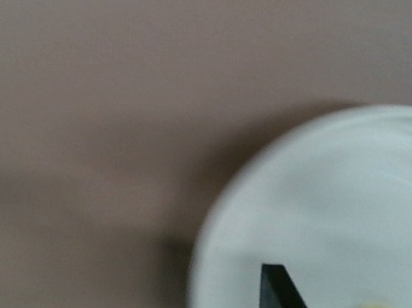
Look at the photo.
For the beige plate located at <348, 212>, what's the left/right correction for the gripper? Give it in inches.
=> Right: 4.6in.
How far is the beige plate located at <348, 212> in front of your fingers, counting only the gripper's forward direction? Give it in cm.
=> 9.4cm.
